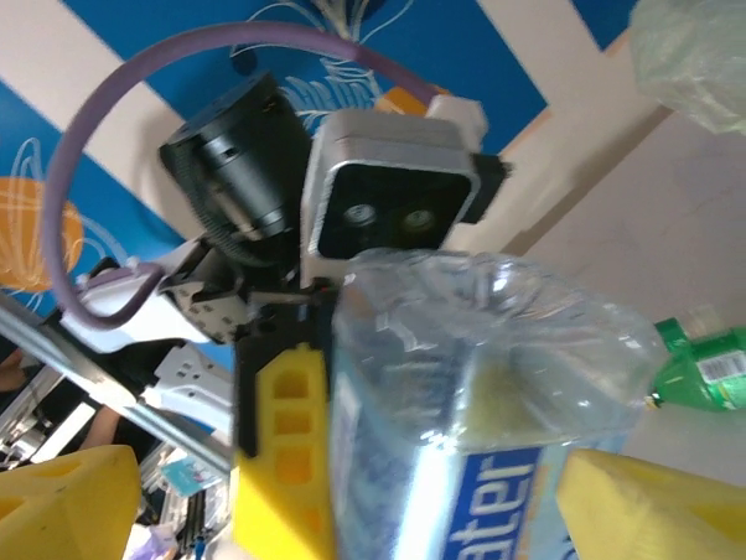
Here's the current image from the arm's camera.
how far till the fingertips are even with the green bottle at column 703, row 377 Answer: 24.5 centimetres
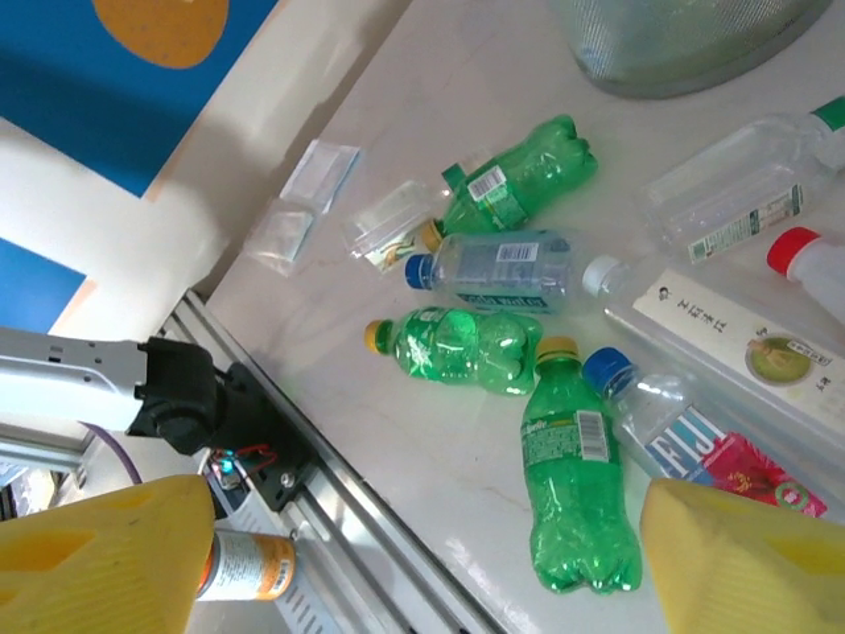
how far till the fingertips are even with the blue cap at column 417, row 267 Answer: 36.5 centimetres
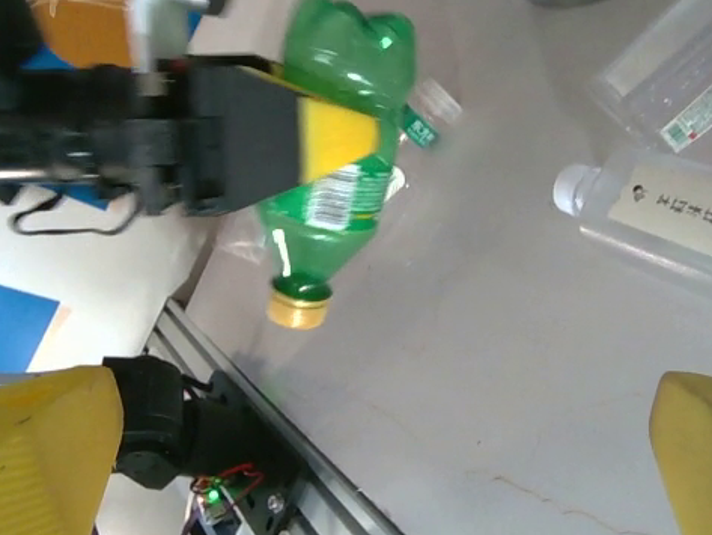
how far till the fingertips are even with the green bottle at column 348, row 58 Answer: 19.0 centimetres
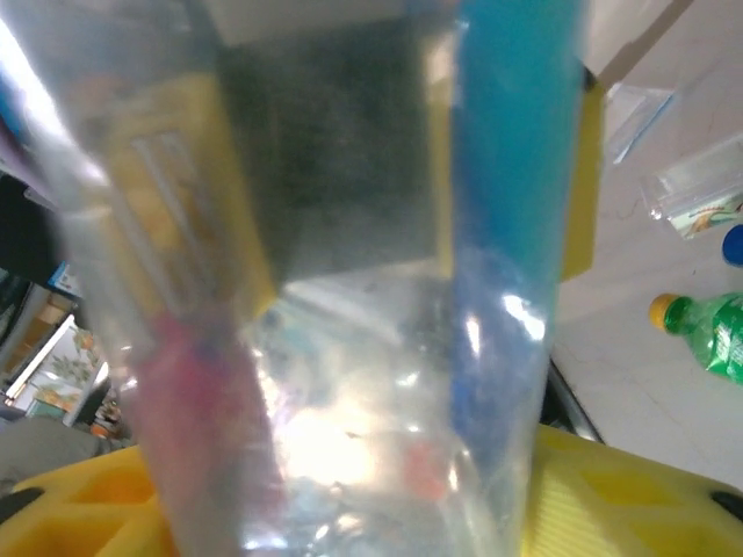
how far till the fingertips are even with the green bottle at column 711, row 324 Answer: 18.6 centimetres
